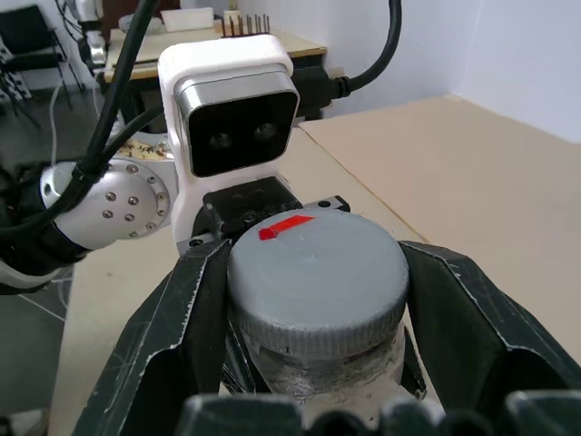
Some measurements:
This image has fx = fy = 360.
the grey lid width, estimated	0.043 m
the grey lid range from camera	0.083 m
